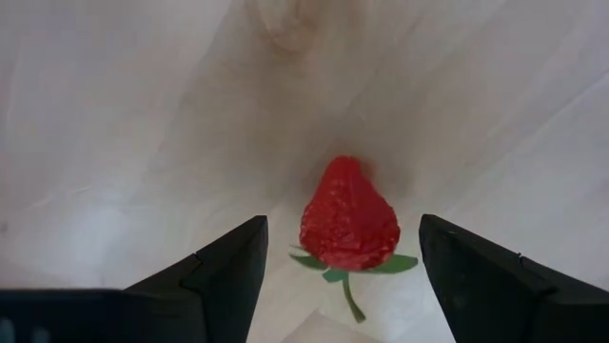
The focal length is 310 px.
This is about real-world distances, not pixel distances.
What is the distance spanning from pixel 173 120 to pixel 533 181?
13.4 centimetres

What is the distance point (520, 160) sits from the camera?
11.2 centimetres

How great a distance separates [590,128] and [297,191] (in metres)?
0.106

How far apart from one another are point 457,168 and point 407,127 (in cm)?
2.6

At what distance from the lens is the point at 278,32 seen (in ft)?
0.300

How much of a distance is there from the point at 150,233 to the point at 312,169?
0.238 feet

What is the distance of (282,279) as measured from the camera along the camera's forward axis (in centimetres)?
14.0

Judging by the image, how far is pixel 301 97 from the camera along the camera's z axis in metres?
0.101

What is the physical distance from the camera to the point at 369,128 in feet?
0.347

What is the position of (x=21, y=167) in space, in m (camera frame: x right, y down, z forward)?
(-0.104, -0.003, 0.111)

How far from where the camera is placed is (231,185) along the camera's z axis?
0.116 metres

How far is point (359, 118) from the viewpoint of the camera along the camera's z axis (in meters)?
0.104

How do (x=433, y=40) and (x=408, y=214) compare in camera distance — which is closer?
(x=433, y=40)

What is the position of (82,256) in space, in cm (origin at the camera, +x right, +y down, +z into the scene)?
(-9.7, 3.5, 13.1)

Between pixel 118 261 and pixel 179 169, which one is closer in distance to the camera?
pixel 179 169

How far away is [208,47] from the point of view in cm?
9.3

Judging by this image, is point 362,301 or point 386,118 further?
point 362,301
